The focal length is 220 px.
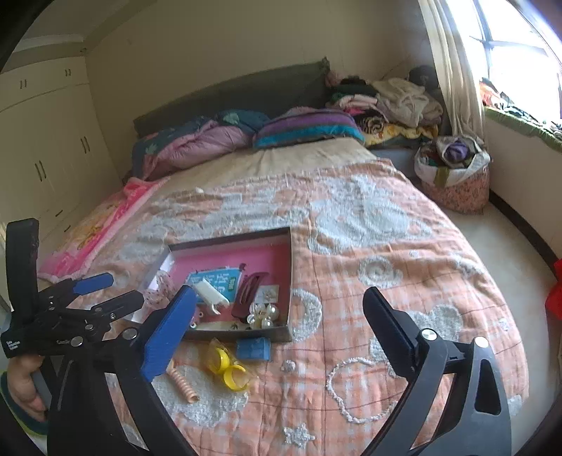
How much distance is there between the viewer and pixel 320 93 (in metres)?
1.680

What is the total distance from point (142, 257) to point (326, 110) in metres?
1.224

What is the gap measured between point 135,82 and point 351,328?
9.788 ft

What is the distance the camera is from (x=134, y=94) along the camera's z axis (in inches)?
69.28

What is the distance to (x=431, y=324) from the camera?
220mm

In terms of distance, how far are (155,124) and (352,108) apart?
1.983 metres

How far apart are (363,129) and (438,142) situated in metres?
0.554

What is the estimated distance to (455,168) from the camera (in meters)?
0.941

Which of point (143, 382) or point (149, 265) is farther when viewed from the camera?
point (149, 265)

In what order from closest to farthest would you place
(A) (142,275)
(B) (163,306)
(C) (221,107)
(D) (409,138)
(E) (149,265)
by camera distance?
(B) (163,306) < (A) (142,275) < (E) (149,265) < (D) (409,138) < (C) (221,107)

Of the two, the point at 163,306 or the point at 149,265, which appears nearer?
the point at 163,306

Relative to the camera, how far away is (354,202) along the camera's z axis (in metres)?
0.519

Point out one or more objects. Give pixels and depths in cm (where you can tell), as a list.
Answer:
- small blue box (253, 349): 24.0 cm
- laundry basket (456, 175): 92.8 cm
- pink floor (277, 259): 40.2 cm
- peach spiral hair tie (182, 384)
- clear bag (228, 366)

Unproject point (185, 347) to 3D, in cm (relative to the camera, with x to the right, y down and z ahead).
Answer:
(-14.6, 18.1, 27.5)

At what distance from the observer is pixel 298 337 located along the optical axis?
0.264 meters

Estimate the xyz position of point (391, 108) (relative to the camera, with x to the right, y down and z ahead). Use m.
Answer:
(0.831, -0.902, 1.249)

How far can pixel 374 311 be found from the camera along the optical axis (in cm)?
9.8

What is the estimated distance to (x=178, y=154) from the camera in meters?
1.235
